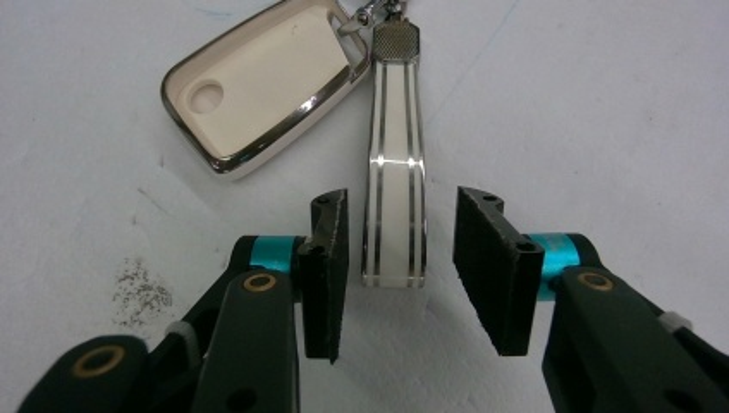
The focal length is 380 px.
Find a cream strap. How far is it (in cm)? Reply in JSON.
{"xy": [394, 210], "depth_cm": 10.5}
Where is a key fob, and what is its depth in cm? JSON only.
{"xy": [262, 85], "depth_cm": 12.2}
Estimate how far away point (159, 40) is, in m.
0.137
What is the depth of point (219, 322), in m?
0.058
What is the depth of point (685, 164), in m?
0.125
